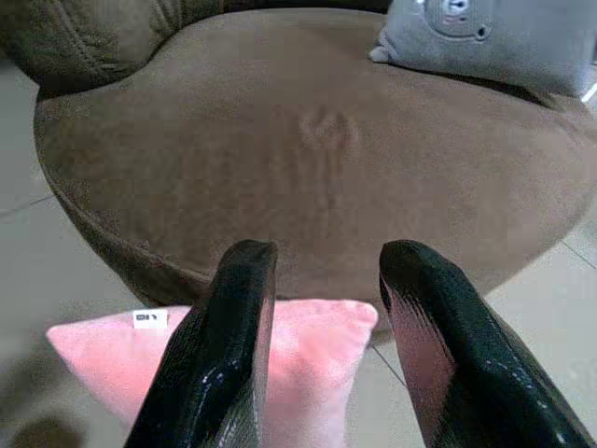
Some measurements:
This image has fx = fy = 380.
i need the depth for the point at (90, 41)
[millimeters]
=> 411
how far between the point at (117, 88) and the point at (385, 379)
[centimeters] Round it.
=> 60
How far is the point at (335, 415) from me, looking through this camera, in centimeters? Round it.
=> 37
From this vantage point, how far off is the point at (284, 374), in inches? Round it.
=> 12
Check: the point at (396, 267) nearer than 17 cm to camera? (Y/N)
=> Y.
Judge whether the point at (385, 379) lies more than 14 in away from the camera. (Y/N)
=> Y.
